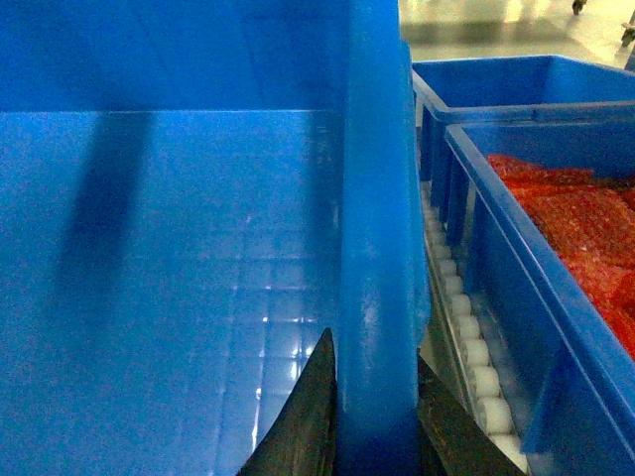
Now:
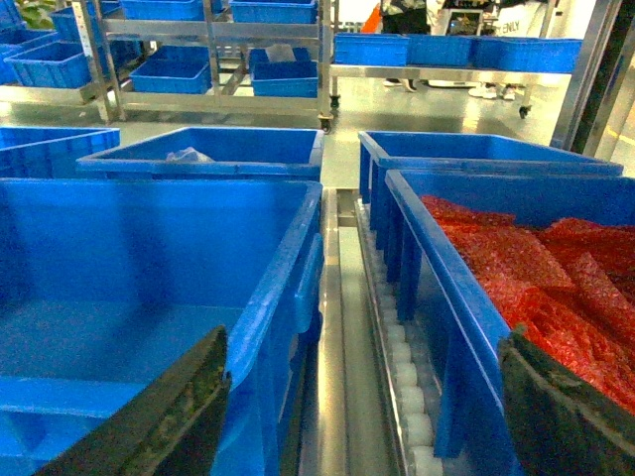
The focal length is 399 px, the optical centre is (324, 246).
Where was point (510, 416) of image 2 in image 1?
on the gripper
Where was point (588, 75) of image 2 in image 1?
out of view
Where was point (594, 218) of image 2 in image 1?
out of view
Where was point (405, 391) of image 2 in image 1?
[484, 401]
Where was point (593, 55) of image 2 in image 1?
out of view
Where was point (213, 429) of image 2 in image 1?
on the gripper
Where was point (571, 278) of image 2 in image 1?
out of view
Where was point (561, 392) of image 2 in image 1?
on the gripper
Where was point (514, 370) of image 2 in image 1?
on the gripper
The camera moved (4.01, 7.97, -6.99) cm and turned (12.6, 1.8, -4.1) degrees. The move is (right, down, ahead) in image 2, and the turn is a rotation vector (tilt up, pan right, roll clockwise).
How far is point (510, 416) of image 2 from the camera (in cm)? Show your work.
Same point in image 1: it moves with the camera, so can't triangulate
Depth ≈ 9.0 cm
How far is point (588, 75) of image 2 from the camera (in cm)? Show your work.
Same point in image 1: out of view, so can't triangulate
Depth ≈ 72.8 cm
